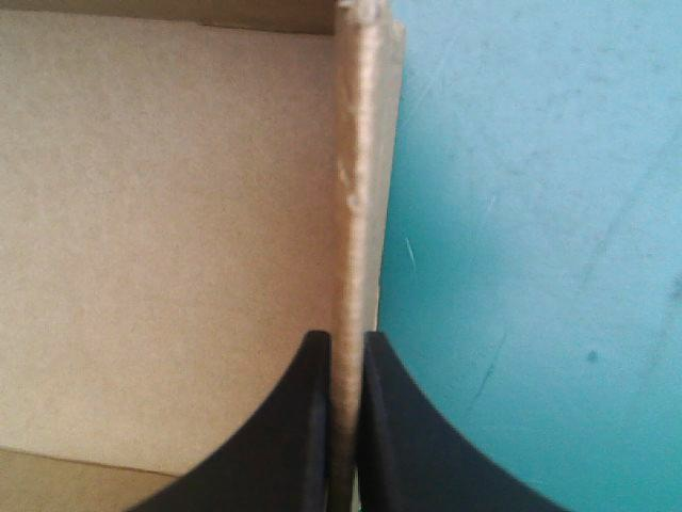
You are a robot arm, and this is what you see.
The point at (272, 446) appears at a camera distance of 7 cm.
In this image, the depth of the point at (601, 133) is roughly 18 cm.
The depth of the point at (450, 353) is 20 cm.
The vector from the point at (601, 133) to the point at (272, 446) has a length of 16 cm.
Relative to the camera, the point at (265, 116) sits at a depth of 18 cm.
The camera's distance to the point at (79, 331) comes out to 21 cm.
